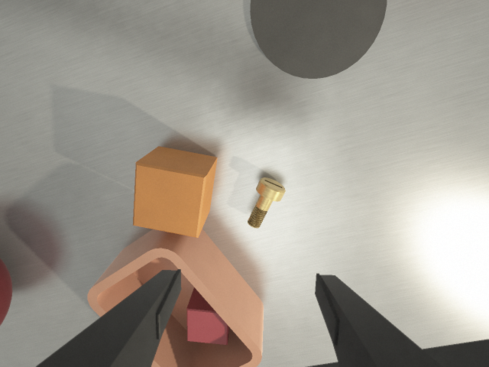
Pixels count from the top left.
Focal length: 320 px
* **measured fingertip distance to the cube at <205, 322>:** 7 inches
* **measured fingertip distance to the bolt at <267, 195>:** 5 inches
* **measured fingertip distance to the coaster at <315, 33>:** 7 inches
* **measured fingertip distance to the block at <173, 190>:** 5 inches
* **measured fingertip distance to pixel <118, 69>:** 8 inches
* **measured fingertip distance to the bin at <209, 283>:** 5 inches
